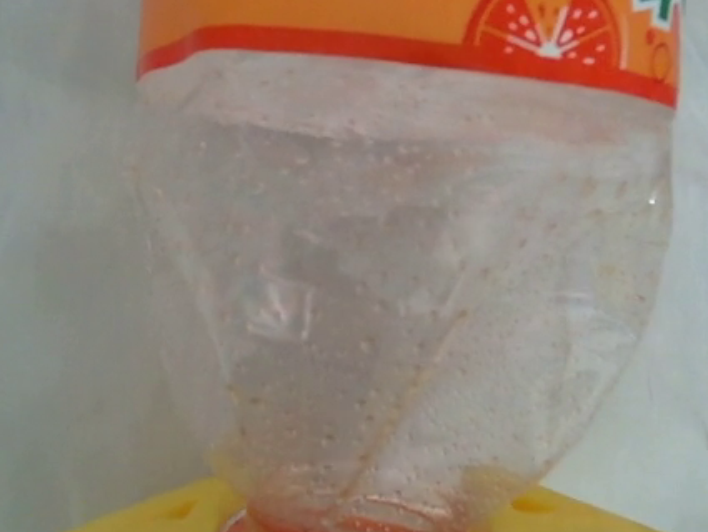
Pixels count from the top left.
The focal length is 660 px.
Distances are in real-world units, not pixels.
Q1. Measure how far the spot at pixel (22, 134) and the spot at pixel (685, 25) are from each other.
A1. 12.1 cm

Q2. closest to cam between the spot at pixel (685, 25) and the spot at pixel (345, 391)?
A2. The spot at pixel (345, 391)

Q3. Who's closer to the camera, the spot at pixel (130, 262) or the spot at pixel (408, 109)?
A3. The spot at pixel (408, 109)

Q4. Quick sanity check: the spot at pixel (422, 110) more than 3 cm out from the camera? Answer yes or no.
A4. Yes

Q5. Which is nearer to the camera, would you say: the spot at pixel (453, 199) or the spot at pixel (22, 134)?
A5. The spot at pixel (453, 199)

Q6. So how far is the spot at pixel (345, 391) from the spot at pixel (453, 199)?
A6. 2.1 cm

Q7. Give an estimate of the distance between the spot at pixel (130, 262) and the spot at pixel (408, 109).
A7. 5.5 cm

